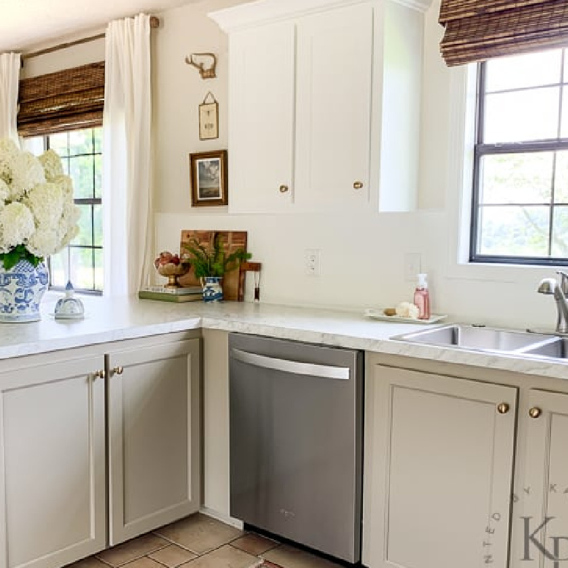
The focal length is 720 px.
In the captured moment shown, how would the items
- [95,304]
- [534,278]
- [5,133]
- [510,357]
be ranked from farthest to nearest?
1. [5,133]
2. [95,304]
3. [534,278]
4. [510,357]

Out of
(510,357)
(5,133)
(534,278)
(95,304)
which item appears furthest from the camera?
(5,133)

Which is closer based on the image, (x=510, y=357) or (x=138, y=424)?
(x=510, y=357)

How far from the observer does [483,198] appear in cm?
283

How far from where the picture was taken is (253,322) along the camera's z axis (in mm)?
2700

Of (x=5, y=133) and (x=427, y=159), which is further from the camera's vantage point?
(x=5, y=133)

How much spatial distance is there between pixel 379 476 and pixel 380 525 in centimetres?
17

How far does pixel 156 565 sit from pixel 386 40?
2066 millimetres

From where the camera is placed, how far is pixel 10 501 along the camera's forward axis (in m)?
2.26

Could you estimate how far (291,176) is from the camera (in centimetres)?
290

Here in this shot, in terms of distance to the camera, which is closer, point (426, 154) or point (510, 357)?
point (510, 357)

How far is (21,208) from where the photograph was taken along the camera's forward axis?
251 centimetres

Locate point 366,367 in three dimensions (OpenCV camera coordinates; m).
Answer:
(0.27, 0.28, 2.40)

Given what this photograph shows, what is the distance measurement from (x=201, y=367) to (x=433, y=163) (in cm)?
122

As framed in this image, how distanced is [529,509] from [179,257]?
6.75ft

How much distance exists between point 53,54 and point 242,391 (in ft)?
9.31

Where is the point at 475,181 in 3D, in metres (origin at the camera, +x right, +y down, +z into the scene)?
(0.74, -0.39, 2.82)

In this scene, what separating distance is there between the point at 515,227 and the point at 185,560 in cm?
175

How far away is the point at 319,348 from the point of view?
2459 millimetres

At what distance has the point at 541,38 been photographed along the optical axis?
247cm

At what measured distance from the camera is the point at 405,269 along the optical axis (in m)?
2.93

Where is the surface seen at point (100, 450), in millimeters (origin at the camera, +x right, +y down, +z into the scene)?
(-652, 592, 2531)

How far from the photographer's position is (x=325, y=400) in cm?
247
